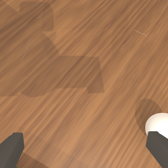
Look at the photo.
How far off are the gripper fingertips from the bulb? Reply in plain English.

The gap between the jaw tips and the bulb is about 3.8 in.

